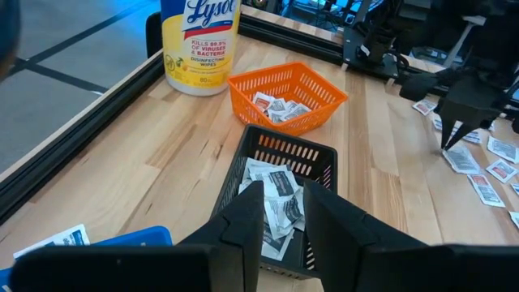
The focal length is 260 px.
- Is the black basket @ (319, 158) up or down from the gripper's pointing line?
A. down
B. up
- A
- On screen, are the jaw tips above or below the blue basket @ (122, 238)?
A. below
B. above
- B
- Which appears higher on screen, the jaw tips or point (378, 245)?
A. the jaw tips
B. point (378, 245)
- A
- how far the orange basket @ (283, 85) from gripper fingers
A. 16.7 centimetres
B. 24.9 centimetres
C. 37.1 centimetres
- C
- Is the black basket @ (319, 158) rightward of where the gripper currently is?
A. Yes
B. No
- A
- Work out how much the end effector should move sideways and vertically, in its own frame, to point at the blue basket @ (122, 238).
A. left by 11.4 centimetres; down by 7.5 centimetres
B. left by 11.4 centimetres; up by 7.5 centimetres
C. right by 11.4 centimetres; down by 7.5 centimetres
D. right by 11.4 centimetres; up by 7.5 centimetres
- A
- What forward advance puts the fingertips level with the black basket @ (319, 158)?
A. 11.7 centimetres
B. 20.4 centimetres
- B
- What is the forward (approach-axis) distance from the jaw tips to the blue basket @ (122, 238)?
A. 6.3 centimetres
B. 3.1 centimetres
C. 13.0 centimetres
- A
